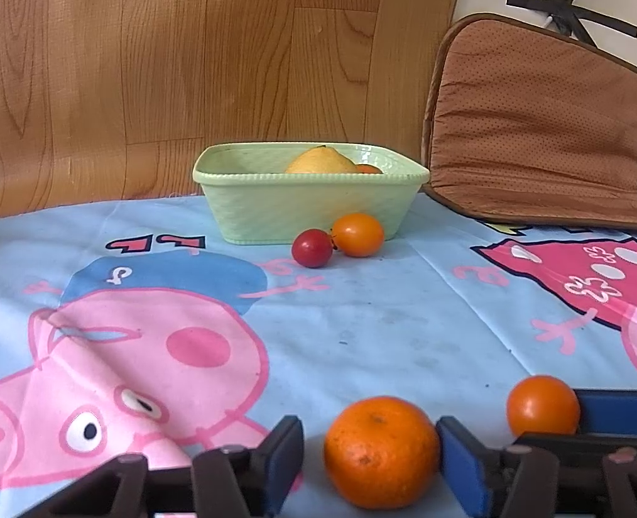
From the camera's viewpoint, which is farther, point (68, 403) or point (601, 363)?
point (601, 363)

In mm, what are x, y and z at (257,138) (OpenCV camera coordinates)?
(-68, -132, 500)

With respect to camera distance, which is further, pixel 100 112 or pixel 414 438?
pixel 100 112

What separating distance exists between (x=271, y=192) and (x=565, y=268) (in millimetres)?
219

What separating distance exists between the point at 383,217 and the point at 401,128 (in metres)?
0.230

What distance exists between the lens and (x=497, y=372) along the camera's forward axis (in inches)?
7.86

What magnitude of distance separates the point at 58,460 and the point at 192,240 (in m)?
0.212

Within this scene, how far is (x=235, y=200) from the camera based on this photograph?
0.308 meters

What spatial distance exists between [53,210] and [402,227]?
33.6cm

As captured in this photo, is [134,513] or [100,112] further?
[100,112]

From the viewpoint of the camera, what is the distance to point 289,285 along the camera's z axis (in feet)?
0.897

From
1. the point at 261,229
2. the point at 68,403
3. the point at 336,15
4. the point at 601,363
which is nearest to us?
the point at 68,403

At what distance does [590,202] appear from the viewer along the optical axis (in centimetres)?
49.2

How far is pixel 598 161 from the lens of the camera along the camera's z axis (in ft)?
1.814

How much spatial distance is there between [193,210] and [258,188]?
0.121m

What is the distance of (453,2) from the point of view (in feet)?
1.486

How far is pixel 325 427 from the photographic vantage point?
16.8 cm

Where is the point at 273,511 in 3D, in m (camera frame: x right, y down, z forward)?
(-0.012, 0.060, 0.101)

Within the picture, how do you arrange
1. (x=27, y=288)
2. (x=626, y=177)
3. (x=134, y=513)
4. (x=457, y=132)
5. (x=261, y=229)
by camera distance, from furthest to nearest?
(x=626, y=177) → (x=457, y=132) → (x=261, y=229) → (x=27, y=288) → (x=134, y=513)

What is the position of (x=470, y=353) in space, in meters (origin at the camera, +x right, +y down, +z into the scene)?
(0.073, 0.045, 0.213)

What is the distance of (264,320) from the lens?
0.237 metres

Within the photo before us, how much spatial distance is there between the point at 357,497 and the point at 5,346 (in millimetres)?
195

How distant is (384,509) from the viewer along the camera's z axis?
12.7 cm
